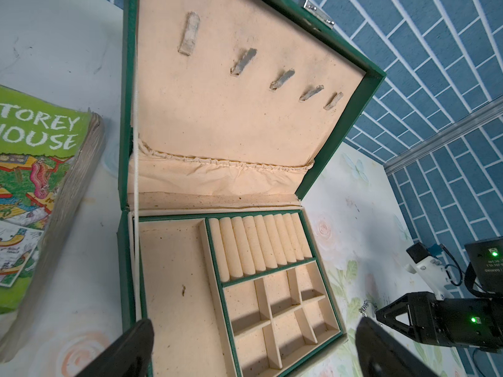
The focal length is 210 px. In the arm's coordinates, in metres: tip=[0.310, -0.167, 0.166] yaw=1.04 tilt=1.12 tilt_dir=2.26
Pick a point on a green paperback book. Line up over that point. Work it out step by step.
Green paperback book: at (7, 195)
Spot straight below the gripper: (176, 329)
Offset right in the picture ≈ -0.138 m
Offset up in the picture ≈ 0.081 m
Picture right, in the arm's axes = (cos(yaw), sin(yaw)) = (cos(1.04), sin(1.04)) = (0.506, 0.862)
Picture up, in the arm's axes = (-sin(yaw), cos(yaw)) = (-0.862, 0.506)
Move = offset right × picture right + offset up × picture up = -0.138 × (0.506, 0.862) + 0.081 × (-0.862, 0.506) = (-0.140, -0.078) m
New position = tip + move = (0.310, -0.167) + (-0.140, -0.078) = (0.170, -0.245) m
Length of the move = √((-0.140)² + (-0.078)²) = 0.160 m
Lined up already (within 0.02 m)? 0.160 ≥ 0.02, so no
